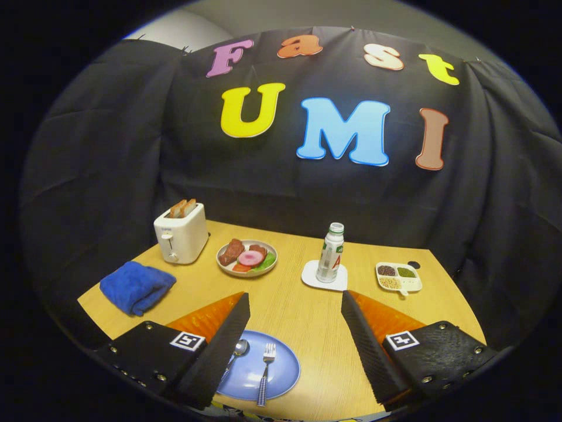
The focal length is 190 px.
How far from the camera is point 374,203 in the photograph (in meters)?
0.567

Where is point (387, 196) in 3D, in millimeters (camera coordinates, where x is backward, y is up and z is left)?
(-549, 59, -339)

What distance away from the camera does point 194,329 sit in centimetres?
7.1

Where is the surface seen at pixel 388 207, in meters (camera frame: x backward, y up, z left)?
(-0.559, 0.017, -0.349)

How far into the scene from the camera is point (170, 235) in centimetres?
44.6

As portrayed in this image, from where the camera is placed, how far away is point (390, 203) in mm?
553

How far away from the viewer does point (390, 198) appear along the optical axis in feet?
1.800

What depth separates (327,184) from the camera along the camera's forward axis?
23.27 inches

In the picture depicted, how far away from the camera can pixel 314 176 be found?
0.593 metres

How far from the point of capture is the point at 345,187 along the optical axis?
0.578 m

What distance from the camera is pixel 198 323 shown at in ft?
0.256

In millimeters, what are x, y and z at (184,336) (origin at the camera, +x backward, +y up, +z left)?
(-56, -59, 43)
